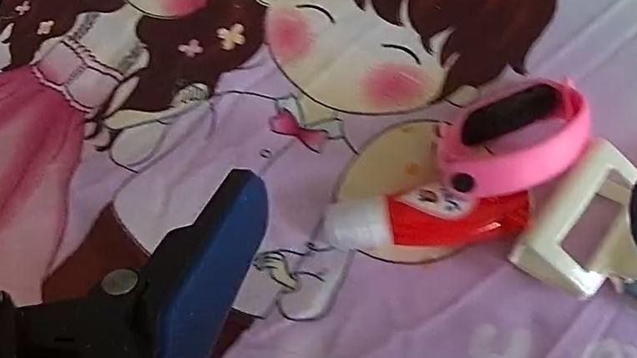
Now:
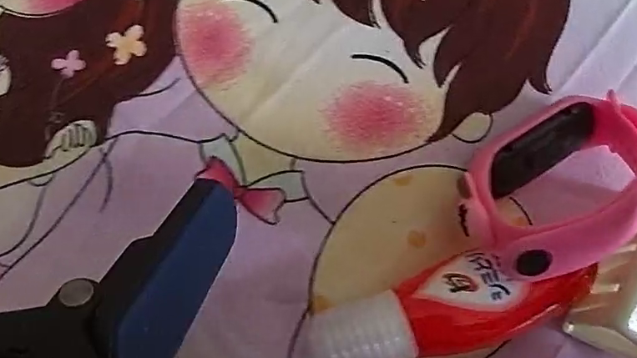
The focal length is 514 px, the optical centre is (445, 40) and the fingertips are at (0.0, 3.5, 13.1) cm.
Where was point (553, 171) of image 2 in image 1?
[517, 132]
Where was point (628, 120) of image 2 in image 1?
[566, 93]
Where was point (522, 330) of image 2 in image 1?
[472, 240]
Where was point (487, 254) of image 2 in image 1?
[449, 178]
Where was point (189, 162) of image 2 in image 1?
[267, 111]
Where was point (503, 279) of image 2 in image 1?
[456, 198]
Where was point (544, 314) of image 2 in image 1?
[488, 229]
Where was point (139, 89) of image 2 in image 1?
[238, 64]
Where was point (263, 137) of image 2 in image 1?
[318, 97]
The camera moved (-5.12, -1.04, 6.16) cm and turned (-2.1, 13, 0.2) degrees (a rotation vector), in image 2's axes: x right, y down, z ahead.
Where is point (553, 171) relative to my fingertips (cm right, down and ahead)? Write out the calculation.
Match in image 1: (517, 132)
Lens distortion: small
Corrected for the turn = (517, 132) rotated by (2.1, -13, -0.2) degrees = (400, 112)
Shift in x = 400 - 553 = -153 px
Pixels from centre = 400 - 445 = -45 px
Depth = (focal length * move right - pixels from centre * move ahead) / shift = (514 * (-5.12) - (-45) * 6.16) / (-153) = (-2631.68 - (-277.2)) / (-153) = -2354.48 / (-153) = 15.4 cm
Right of the camera: about 3.4 cm
Down from the camera: about 4.1 cm
Offset = (right, down, depth) - fingertips = (3.4, 4.1, 15.4) - (0.0, 3.5, 13.1) = (3.4, 0.6, 2.3) cm
Would the fingertips close on that exact spot? no
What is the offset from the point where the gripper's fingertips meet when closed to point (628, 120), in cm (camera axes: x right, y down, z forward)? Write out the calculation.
Match in image 1: (566, 93)
Lens distortion: small
Corrected for the turn = (566, 93) rotated by (2.1, -13, -0.2) degrees = (447, 73)
Shift in x = 447 - 628 = -181 px
Pixels from centre = 447 - 445 = 2 px
Depth = (focal length * move right - pixels from centre * move ahead) / shift = (514 * (-5.12) - 2 * 6.16) / (-181) = (-2631.68 - 12.32) / (-181) = -2644 / (-181) = 14.6 cm
Right of the camera: about 5.5 cm
Down from the camera: about 2.4 cm
Offset = (right, down, depth) - fingertips = (5.5, 2.4, 14.6) - (0.0, 3.5, 13.1) = (5.5, -1.1, 1.5) cm
Would the fingertips close on that exact spot? no
